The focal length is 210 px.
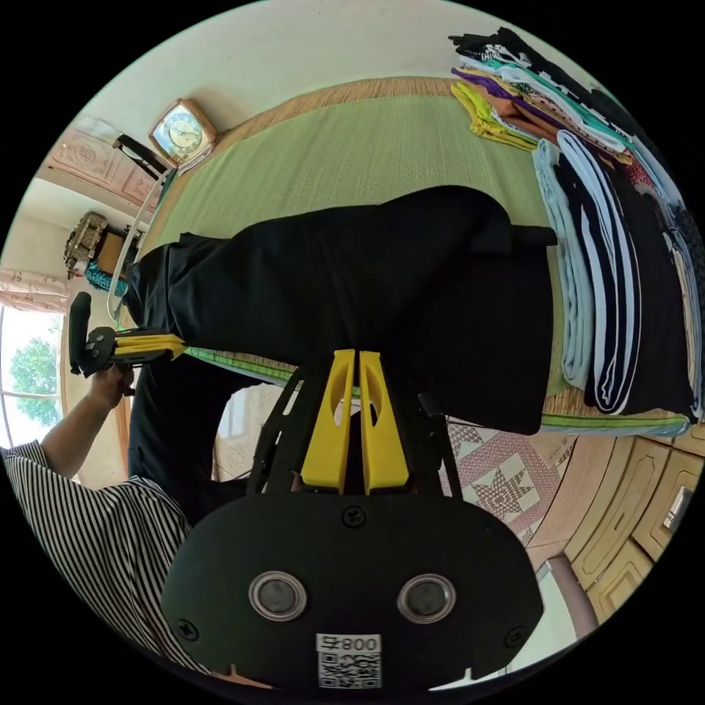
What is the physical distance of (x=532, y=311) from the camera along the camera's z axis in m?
0.183

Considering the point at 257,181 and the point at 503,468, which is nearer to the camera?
the point at 257,181

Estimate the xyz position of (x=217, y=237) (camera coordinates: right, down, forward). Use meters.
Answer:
(-0.284, -0.246, 0.331)

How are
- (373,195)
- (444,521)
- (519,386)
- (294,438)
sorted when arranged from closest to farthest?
(444,521) → (294,438) → (519,386) → (373,195)

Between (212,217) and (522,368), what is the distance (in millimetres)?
637

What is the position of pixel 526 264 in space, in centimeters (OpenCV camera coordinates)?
(20.8, -11.1, 18.3)

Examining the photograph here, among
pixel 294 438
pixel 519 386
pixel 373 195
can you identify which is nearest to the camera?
pixel 294 438

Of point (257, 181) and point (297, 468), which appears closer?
point (297, 468)

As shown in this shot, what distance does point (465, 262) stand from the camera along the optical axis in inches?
7.97

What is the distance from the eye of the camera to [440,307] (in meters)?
0.209

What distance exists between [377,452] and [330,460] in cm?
1.6

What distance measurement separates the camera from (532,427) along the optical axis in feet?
0.573

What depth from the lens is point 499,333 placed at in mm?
193

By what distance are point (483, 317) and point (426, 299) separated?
6.8cm

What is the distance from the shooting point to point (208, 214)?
1.175 feet

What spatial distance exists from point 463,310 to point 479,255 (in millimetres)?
73

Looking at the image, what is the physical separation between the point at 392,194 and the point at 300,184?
0.176m

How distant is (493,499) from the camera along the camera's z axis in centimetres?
63.6

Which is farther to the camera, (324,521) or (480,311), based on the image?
(480,311)

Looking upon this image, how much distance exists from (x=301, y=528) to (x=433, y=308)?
0.714 feet

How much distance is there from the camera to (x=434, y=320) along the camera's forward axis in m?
0.210

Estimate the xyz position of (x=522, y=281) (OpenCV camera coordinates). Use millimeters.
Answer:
(197, -88, 186)

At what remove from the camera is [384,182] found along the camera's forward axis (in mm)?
255
